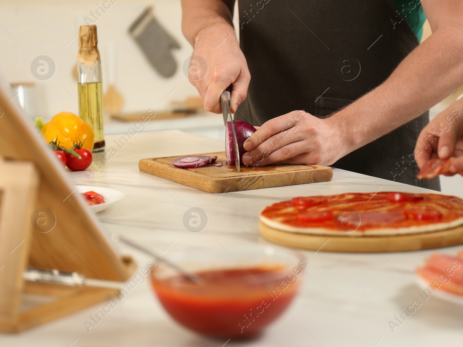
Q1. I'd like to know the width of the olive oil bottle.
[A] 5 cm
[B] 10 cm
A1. [A]

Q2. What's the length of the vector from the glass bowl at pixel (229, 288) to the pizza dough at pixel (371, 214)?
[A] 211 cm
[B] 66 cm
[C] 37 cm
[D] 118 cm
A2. [C]

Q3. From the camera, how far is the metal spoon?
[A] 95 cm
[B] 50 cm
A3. [A]

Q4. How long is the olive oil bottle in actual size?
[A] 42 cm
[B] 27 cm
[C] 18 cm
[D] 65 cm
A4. [B]

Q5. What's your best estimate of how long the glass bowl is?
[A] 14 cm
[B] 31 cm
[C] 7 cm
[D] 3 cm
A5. [A]

